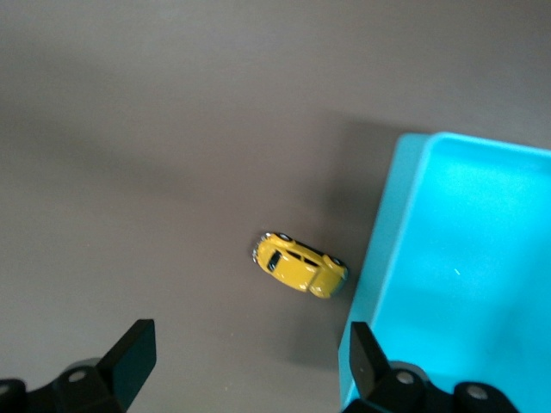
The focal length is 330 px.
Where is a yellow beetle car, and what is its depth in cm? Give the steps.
Position in the image: (295, 264)
Edges: (256, 245), (341, 286)
Size in the image = √((341 - 256)² + (286 - 245)²) = 94 px
Physical size ≈ 11.1 cm
Distance from the camera = focal length · physical size / size in the image = 330 · 11.1 / 94 = 39.0 cm
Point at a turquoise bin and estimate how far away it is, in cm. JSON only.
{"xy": [452, 297], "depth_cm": 40.7}
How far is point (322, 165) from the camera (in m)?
0.365
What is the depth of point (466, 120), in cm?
34.3
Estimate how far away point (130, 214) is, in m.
0.394
